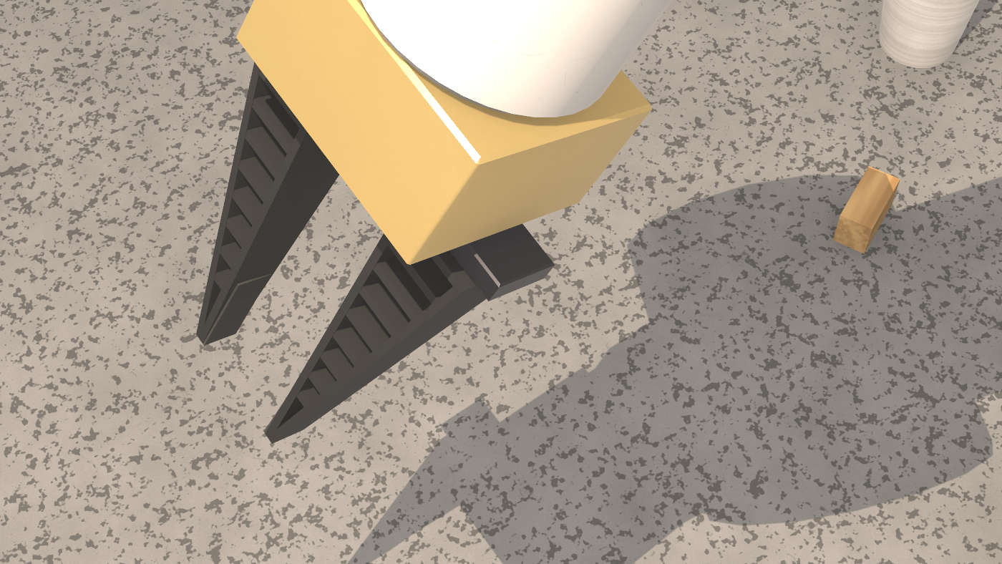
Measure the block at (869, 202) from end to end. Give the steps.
Actual size ≈ 4.6 cm
Edges: (846, 245), (886, 173)
Size in pixels = √((886 − 846)² + (245 − 173)²) = 82 px
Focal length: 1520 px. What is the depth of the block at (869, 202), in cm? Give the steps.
Distance = focal length × actual size / size in pixels = 1520 × 4.6 / 82 = 85.3 cm
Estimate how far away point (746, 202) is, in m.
0.871
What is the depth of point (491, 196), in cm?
30.9
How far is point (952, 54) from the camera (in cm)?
93.0
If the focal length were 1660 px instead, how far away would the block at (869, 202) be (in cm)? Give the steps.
Distance = focal length × actual size / size in pixels = 1660 × 4.6 / 82 = 93.1 cm
